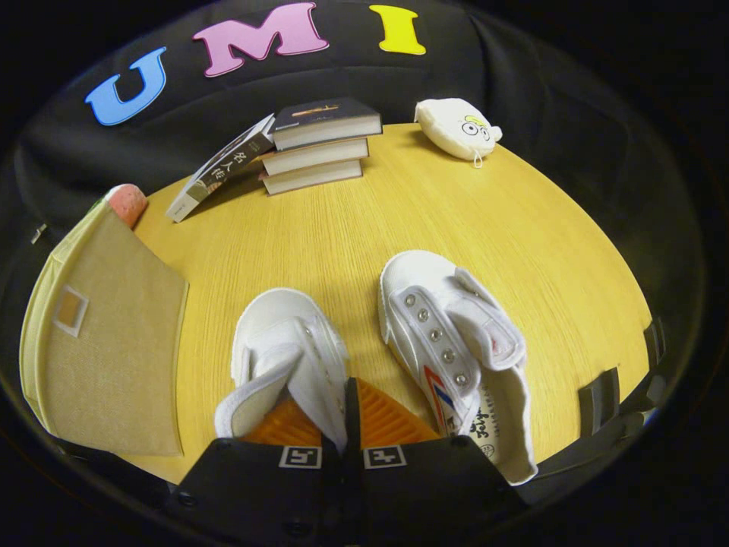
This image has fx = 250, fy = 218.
Operator: How far is the white pouch at x=458, y=128 from me, looking through this camera?
A: 213 mm
B: 346 mm
C: 132 mm
D: 560 mm
Robot: B
Operator: distance from camera to the spot at x=236, y=118?
A: 1889 mm
B: 508 mm
C: 979 mm
D: 263 mm
Robot: B
Operator: For this image, is the camera closer to the bench at x=344, y=220 or not, when compared with the spot at x=162, y=343?
A: Yes
B: No
Robot: B
Operator: Distance between the spot at x=185, y=135 and the white pouch at x=458, y=128 please
A: 2373 mm
B: 1303 mm
C: 392 mm
D: 715 mm
Robot: D
Operator: The spot at x=185, y=135 is how far from the camera?
A: 834 mm
B: 475 mm
Robot: B
